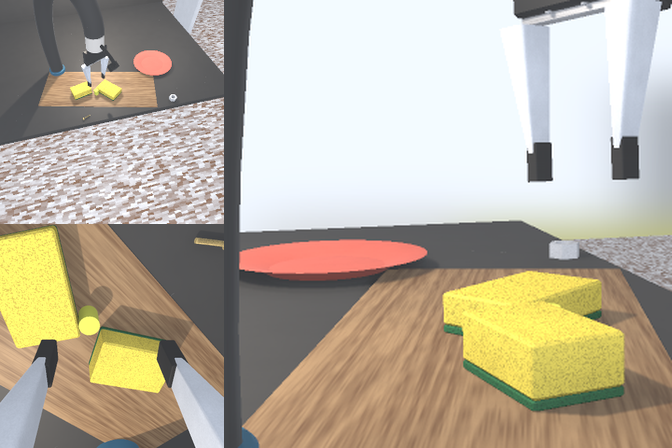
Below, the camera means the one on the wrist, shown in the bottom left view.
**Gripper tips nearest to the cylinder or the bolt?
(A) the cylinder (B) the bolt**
(A) the cylinder

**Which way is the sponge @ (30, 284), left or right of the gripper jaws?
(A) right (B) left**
(B) left

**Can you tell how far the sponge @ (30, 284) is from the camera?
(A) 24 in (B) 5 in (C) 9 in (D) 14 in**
(C) 9 in

